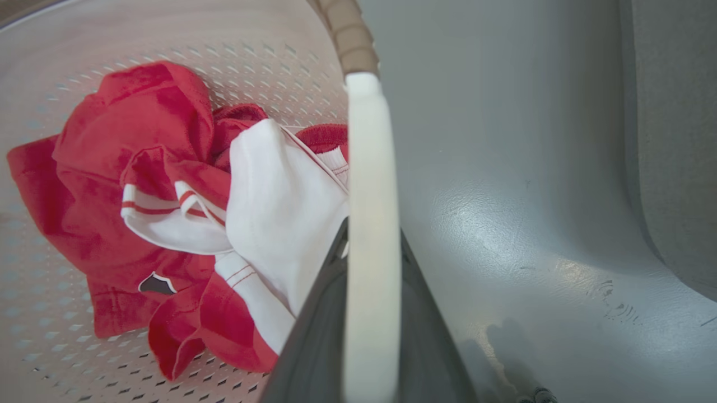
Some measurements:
How much distance lies between pixel (466, 14) and pixel (516, 301), point to point, in meters? Reply in plain English. Best guess: 0.388m.
Would you say pixel (174, 220) is behind pixel (484, 165), depth-wise, from the camera's view? No
Under 0.24m from the camera, pixel (516, 301)? No
Measure how far pixel (484, 165) and pixel (245, 202) are from each other. Answer in meters. Reply in plain English. Around 0.306m, point to point.
